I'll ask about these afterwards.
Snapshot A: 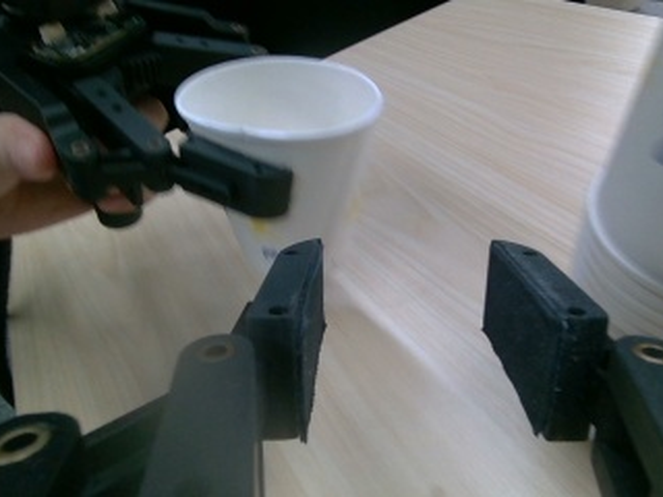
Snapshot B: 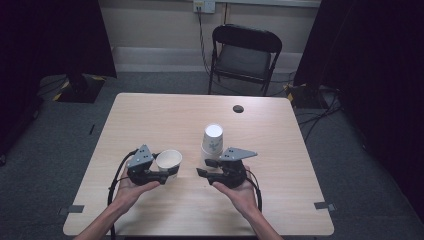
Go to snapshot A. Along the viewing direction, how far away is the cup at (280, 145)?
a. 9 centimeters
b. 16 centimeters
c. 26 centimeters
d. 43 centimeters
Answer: b. 16 centimeters
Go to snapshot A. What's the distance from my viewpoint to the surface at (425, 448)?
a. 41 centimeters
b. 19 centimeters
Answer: b. 19 centimeters
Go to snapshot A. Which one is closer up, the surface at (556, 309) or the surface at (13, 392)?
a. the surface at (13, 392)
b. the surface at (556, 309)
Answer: b. the surface at (556, 309)
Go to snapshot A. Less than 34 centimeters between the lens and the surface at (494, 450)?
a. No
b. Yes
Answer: b. Yes
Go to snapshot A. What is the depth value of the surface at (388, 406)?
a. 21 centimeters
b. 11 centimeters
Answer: a. 21 centimeters
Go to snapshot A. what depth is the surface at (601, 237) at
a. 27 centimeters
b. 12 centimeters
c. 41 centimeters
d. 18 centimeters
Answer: b. 12 centimeters
